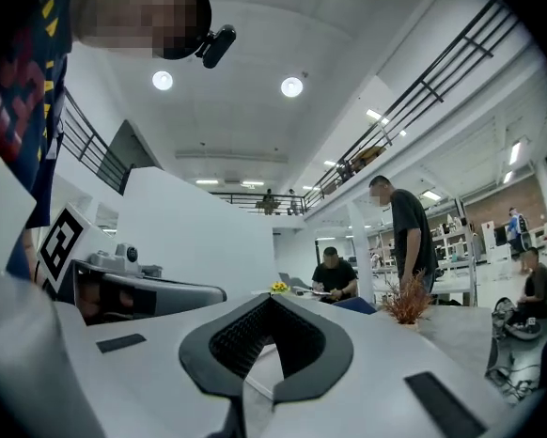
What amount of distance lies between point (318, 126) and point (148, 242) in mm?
5691

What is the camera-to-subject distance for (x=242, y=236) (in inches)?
122.70

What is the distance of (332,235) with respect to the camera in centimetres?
616.3

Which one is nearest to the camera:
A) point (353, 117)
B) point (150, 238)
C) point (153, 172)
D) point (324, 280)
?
point (324, 280)

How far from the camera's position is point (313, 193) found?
5.302m

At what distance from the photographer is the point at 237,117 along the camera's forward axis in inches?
165.45

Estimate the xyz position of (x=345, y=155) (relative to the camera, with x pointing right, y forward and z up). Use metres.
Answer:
(1.947, 3.475, 1.736)

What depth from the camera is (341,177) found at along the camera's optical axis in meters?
3.808

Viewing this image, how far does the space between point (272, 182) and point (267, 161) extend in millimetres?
1366

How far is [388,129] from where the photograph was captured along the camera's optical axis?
2.186 meters

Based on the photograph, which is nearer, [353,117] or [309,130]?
[353,117]

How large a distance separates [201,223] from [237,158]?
4.076 metres

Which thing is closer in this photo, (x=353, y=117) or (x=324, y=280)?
(x=324, y=280)

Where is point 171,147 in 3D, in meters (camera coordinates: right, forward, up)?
(-4.196, 4.802, 3.037)

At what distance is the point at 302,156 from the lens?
17.834ft

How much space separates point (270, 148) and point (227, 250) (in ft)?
14.892

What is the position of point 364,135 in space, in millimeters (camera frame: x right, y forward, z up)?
(2101, 2742, 1950)

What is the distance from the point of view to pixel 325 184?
4.567 meters

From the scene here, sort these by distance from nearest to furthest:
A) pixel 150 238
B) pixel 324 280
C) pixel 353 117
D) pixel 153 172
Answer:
pixel 324 280 → pixel 150 238 → pixel 153 172 → pixel 353 117

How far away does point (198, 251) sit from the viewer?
2.676 m

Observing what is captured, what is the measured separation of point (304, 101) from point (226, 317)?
5433 mm

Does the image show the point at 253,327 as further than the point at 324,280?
No

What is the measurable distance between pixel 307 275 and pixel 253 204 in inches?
137.49
